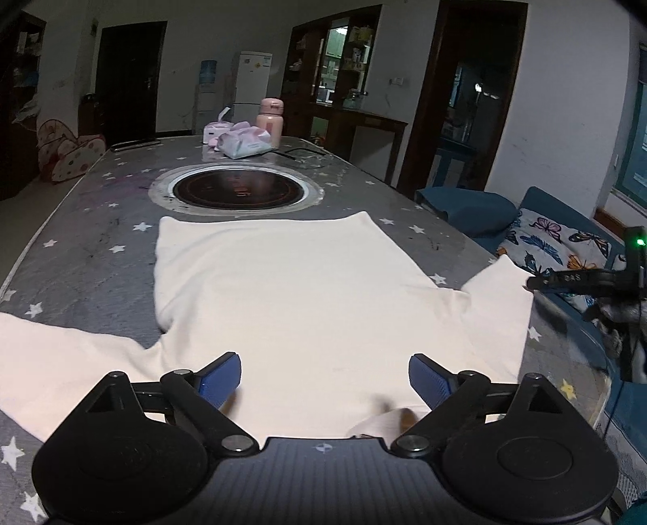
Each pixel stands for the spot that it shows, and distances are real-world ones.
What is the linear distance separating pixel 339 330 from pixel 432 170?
119.47 inches

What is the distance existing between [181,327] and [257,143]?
2.014 ft

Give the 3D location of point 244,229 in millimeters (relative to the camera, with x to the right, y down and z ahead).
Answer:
(-95, -64, 342)

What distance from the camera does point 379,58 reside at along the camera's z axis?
2342 millimetres

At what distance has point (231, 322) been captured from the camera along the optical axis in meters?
0.216

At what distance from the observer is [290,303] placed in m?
0.249

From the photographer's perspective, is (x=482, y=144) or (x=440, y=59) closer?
(x=440, y=59)

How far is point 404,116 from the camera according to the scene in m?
2.298

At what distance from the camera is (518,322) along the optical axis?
0.292 m

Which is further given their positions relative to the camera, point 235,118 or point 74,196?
point 235,118

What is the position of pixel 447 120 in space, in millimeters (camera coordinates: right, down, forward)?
(1474, -1988, 3035)

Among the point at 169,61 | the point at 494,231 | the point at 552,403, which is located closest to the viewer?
the point at 552,403

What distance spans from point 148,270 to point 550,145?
2038mm

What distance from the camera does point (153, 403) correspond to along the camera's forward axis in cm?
7.8

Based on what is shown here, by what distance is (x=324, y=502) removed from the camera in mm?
42

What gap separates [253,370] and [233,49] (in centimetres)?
500.2

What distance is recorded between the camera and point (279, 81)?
13.126 ft

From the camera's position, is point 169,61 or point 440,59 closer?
point 440,59

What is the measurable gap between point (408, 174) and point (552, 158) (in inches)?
52.09

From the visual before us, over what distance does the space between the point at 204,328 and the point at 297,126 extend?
4473 mm

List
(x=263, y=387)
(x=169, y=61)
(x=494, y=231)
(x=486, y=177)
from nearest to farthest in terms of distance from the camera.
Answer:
(x=263, y=387) < (x=494, y=231) < (x=486, y=177) < (x=169, y=61)

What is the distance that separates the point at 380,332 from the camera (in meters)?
0.234

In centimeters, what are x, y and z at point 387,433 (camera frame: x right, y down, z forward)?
(3.6, 8.6, 15.6)
